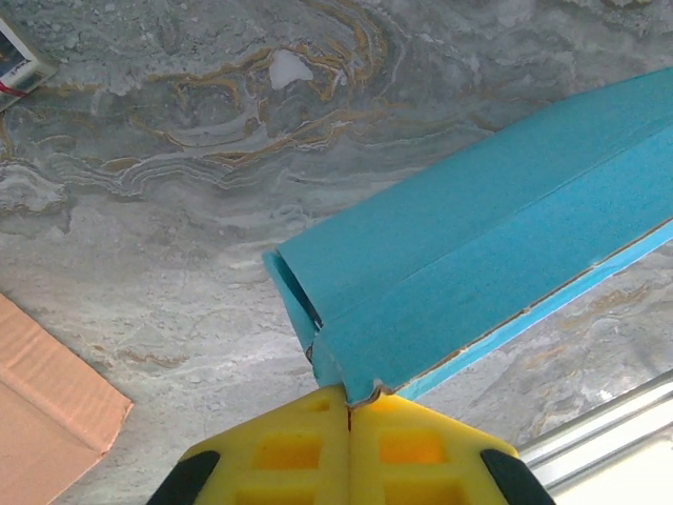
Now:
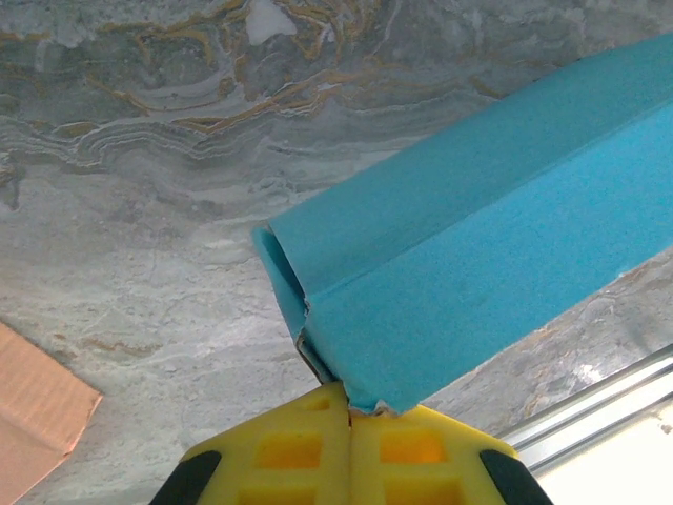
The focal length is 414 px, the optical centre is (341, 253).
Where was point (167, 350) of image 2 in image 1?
[193, 363]
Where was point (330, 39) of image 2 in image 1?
[343, 83]
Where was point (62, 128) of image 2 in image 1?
[109, 163]
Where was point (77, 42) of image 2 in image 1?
[126, 91]
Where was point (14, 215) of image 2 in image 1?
[65, 238]
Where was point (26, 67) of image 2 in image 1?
[83, 113]
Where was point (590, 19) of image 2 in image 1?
[579, 60]
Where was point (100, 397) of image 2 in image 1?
[131, 404]
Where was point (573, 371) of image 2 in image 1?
[581, 391]
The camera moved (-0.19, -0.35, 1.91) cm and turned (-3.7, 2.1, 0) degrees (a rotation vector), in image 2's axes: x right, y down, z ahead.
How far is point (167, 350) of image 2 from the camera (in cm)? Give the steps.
Match in image 1: (193, 363)
Lens distortion: small
Corrected for the turn = (193, 363) rotated by (3.7, -2.1, 0) degrees = (178, 336)
Disparity in y = 336 − 350 = -14 px
Pixels from centre = 336 − 253 = 83 px
Depth = (focal length × move down − pixels from centre × move ahead) ÷ disparity = (414 × (-0.35) − 83 × 1.91) ÷ (-14) = (-144.9 − 158.53) ÷ (-14) = -303.43 ÷ (-14) = 21.7 cm
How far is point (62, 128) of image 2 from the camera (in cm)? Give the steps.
Match in image 1: (109, 163)
Lens distortion: small
Corrected for the turn = (109, 163) rotated by (3.7, -2.1, 0) degrees = (85, 132)
Disparity in x = 85 − 62 = 23 px
Pixels from centre = 85 − 341 = -256 px
Depth = (focal length × move right − pixels from centre × move ahead) ÷ disparity = (414 × (-0.19) − (-256) × 1.91) ÷ 23 = (-78.66 − (-488.96)) ÷ 23 = 410.3 ÷ 23 = 17.8 cm
